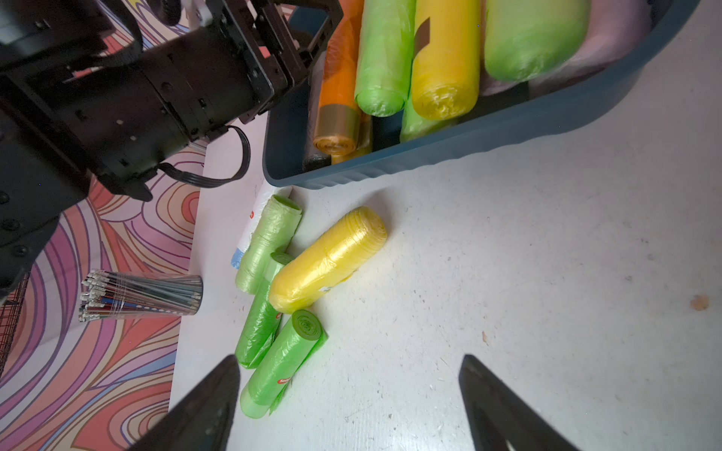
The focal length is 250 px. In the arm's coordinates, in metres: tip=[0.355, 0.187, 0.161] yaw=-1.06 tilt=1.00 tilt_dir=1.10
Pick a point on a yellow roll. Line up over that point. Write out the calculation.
Yellow roll: pixel (349, 243)
Spot straight below the gripper: (470, 341)
Gap right in the image ~ -0.090 m
Gap up in the image ~ 0.080 m
Image right, in the arm's axes = (cos(yaw), sin(yaw)) = (cos(-1.06), sin(-1.06)) = (0.489, -0.872)
Image up, in the arm's axes = (-sin(yaw), cos(yaw)) = (0.872, 0.489)
Move = gap right * image right + gap up * image up = -0.090 * (0.489, -0.872) + 0.080 * (0.872, 0.489) = (0.026, 0.118) m
Target = tip + move = (0.355, 0.187) + (0.026, 0.118) = (0.381, 0.305) m
Length of the move = sqrt(0.026**2 + 0.118**2) = 0.121 m
Lined up before moving (within 0.02 m)? 0.121 >= 0.02, so no
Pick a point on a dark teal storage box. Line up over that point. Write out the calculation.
Dark teal storage box: pixel (515, 119)
Spot straight below the gripper: (470, 341)
Gap right in the image ~ 0.062 m
Gap up in the image ~ 0.119 m
Image right, in the arm's axes = (cos(yaw), sin(yaw)) = (cos(-1.06), sin(-1.06)) = (0.489, -0.872)
Image up, in the arm's axes = (-sin(yaw), cos(yaw)) = (0.872, 0.489)
Move = gap right * image right + gap up * image up = 0.062 * (0.489, -0.872) + 0.119 * (0.872, 0.489) = (0.134, 0.004) m
Target = tip + move = (0.355, 0.187) + (0.134, 0.004) = (0.489, 0.191) m
Length of the move = sqrt(0.134**2 + 0.004**2) = 0.134 m
Lined up before moving (within 0.02 m)? 0.134 >= 0.02, so no
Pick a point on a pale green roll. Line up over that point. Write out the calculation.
Pale green roll: pixel (535, 30)
Spot straight below the gripper: (470, 341)
Gap right in the image ~ 0.079 m
Gap up in the image ~ 0.154 m
Image right, in the arm's axes = (cos(yaw), sin(yaw)) = (cos(-1.06), sin(-1.06)) = (0.489, -0.872)
Image up, in the arm's axes = (-sin(yaw), cos(yaw)) = (0.872, 0.489)
Move = gap right * image right + gap up * image up = 0.079 * (0.489, -0.872) + 0.154 * (0.872, 0.489) = (0.173, 0.006) m
Target = tip + move = (0.355, 0.187) + (0.173, 0.006) = (0.528, 0.193) m
Length of the move = sqrt(0.173**2 + 0.006**2) = 0.173 m
Lined up before moving (within 0.02 m)? 0.173 >= 0.02, so no
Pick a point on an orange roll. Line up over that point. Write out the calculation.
Orange roll: pixel (339, 113)
Spot straight below the gripper: (470, 341)
Gap right in the image ~ -0.072 m
Gap up in the image ~ 0.192 m
Image right, in the arm's axes = (cos(yaw), sin(yaw)) = (cos(-1.06), sin(-1.06)) = (0.489, -0.872)
Image up, in the arm's axes = (-sin(yaw), cos(yaw)) = (0.872, 0.489)
Move = gap right * image right + gap up * image up = -0.072 * (0.489, -0.872) + 0.192 * (0.872, 0.489) = (0.132, 0.157) m
Target = tip + move = (0.355, 0.187) + (0.132, 0.157) = (0.487, 0.344) m
Length of the move = sqrt(0.132**2 + 0.157**2) = 0.205 m
Lined up before moving (within 0.02 m)? 0.205 >= 0.02, so no
